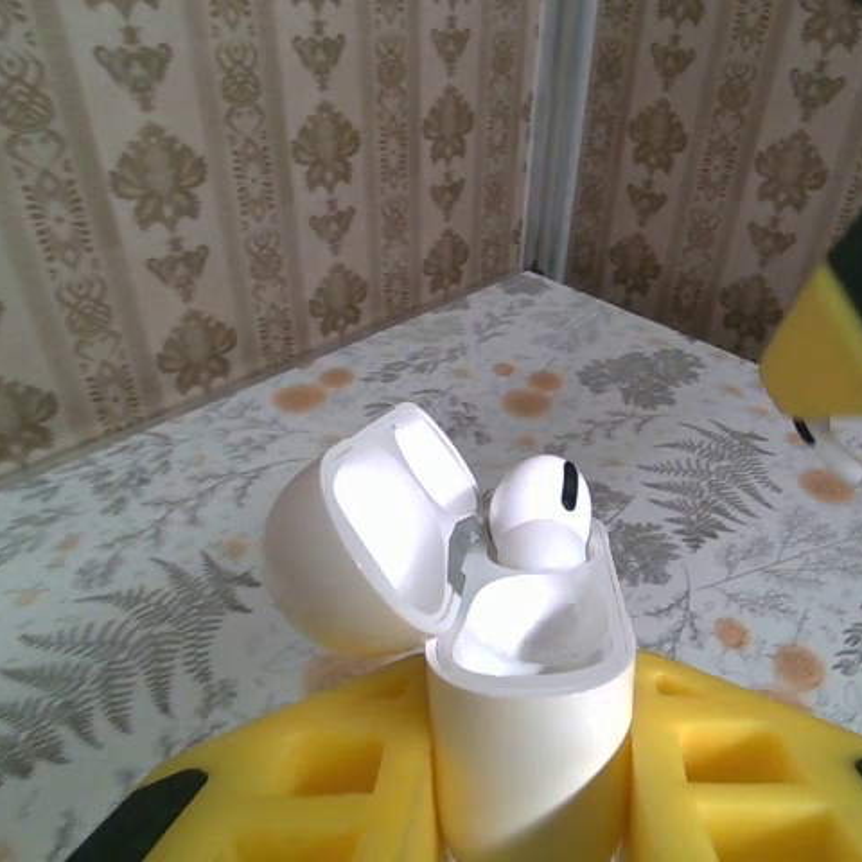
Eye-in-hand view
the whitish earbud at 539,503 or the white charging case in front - The white charging case
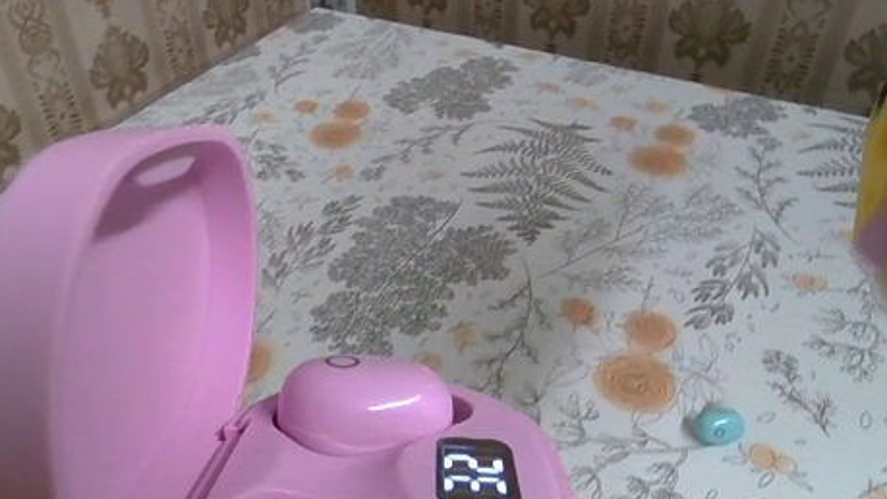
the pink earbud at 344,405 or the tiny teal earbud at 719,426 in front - The pink earbud
